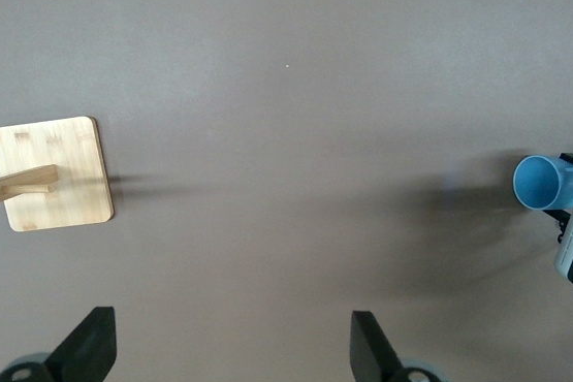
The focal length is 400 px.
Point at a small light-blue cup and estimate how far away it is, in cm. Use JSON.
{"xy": [548, 183], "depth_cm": 54.8}
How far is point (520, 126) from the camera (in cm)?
58.3
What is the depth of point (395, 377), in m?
0.109
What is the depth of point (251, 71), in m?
0.573
